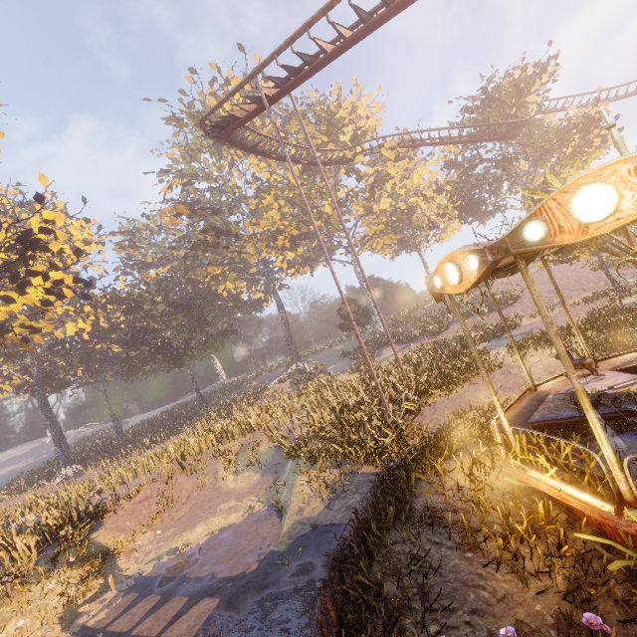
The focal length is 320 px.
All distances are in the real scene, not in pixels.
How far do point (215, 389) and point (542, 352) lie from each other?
169 feet

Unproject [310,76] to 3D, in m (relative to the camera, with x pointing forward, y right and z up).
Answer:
(13.62, -0.36, 10.36)

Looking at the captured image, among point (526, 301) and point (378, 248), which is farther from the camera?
point (378, 248)

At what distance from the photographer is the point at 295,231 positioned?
3903 cm

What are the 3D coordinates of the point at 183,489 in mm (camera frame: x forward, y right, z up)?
(15961, -6758, -8554)

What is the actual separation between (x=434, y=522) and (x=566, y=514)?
2207 mm

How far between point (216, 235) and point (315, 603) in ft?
103

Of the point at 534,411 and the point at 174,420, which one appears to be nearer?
the point at 534,411

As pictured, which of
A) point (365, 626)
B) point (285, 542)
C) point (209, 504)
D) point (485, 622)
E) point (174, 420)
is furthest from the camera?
point (174, 420)

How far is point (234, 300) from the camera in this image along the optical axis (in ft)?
176

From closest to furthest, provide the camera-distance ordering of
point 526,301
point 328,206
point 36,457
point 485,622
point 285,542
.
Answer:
1. point 485,622
2. point 285,542
3. point 526,301
4. point 328,206
5. point 36,457

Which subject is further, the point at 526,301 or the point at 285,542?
the point at 526,301

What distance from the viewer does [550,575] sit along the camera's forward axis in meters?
4.46

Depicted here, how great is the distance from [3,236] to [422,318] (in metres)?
36.4

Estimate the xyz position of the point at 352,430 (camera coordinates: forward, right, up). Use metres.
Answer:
(12.83, 1.38, -4.51)

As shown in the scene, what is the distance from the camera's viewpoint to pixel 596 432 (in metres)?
3.96

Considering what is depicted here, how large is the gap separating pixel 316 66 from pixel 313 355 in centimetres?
4283

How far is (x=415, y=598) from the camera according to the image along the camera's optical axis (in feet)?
15.9

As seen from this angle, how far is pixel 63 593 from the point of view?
400 inches

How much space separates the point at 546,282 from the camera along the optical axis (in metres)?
27.6

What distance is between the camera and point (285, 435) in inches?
629

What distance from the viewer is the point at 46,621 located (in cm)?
954

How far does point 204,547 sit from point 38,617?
486 centimetres
